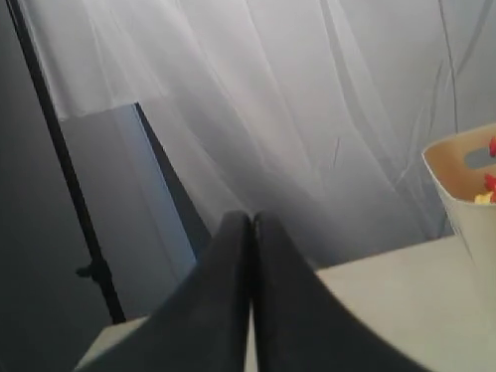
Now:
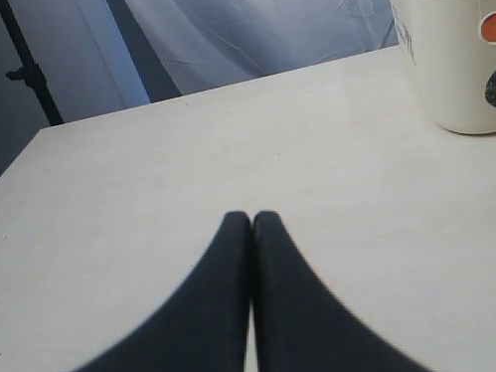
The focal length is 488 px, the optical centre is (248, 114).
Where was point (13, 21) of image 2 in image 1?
[89, 220]
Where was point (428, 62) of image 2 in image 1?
[488, 267]
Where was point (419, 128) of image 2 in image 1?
[491, 335]
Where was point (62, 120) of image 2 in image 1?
[123, 316]
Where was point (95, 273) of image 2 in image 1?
out of view
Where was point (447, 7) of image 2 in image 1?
out of view
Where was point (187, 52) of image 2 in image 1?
hidden
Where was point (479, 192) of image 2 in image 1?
out of view
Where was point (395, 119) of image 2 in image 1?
[464, 323]
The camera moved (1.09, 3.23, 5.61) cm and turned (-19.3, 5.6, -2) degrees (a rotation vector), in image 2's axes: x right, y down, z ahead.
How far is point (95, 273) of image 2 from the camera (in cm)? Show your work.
Same point in image 1: out of view, so can't triangulate
Depth ≈ 43.3 cm
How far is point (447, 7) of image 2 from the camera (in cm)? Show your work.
Same point in image 1: out of view, so can't triangulate
Depth ≈ 39.2 cm
